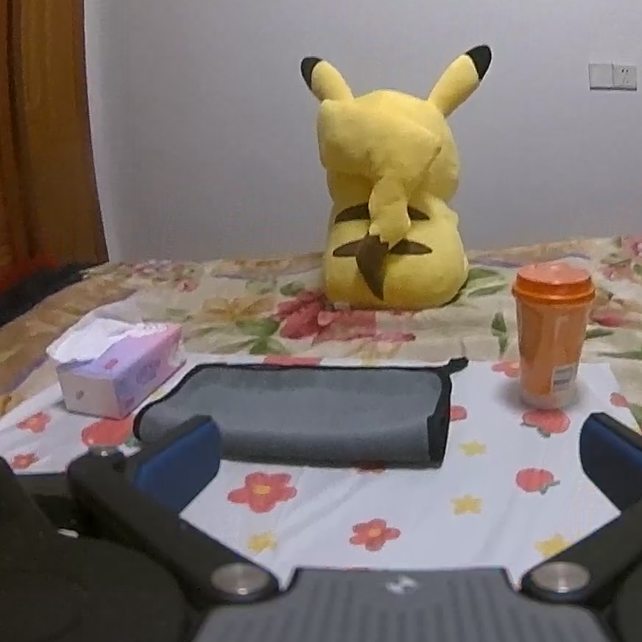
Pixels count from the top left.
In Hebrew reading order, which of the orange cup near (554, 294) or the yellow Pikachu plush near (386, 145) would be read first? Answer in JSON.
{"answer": "the orange cup"}
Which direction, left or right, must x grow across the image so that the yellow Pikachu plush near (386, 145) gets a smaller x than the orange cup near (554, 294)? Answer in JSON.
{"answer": "right"}
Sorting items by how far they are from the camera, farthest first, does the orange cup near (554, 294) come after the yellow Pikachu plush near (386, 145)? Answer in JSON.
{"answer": "yes"}
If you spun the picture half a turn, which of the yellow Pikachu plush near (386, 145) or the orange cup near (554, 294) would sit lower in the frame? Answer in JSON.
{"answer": "the yellow Pikachu plush"}
